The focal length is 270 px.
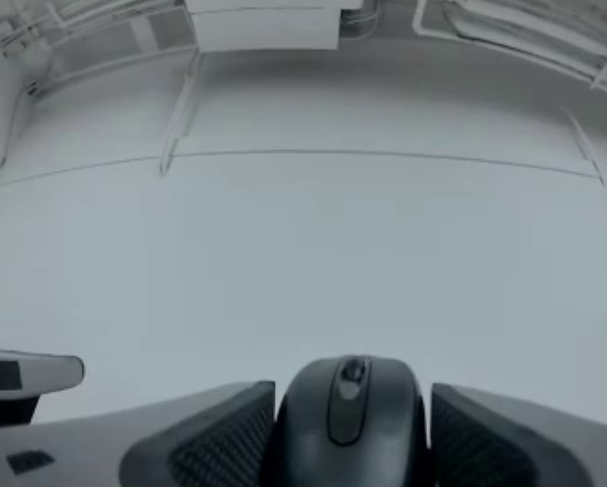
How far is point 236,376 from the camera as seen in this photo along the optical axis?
890 millimetres

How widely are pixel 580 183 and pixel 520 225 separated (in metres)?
0.688

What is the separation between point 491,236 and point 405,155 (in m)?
0.565

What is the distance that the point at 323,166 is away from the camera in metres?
1.262

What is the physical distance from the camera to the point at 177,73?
5.716 feet

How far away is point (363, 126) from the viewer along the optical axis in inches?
54.08

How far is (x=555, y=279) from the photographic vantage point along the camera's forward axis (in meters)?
0.909

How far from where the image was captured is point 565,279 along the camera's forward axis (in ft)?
2.958

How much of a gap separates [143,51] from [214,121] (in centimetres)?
106.6

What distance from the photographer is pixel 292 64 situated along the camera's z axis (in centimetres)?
170.7

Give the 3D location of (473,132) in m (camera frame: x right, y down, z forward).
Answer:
(0.949, -0.652, 1.327)

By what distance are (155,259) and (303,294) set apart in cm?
64.4

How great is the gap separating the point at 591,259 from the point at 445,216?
0.842 m

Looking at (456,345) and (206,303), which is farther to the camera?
(206,303)

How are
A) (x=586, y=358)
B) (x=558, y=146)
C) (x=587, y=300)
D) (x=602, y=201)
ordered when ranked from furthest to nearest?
(x=558, y=146), (x=602, y=201), (x=587, y=300), (x=586, y=358)

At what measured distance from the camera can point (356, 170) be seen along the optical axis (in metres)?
1.240

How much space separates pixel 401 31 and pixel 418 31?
55.7cm

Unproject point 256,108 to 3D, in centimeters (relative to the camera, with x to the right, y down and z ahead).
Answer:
(-28.6, -76.8, 150.3)

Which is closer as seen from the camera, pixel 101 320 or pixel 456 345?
pixel 456 345

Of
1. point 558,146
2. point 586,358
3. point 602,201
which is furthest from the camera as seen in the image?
point 558,146

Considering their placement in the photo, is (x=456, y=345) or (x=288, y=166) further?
(x=288, y=166)

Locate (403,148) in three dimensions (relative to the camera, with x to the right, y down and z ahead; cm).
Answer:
(49.6, -48.6, 128.8)

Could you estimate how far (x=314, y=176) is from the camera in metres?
1.242
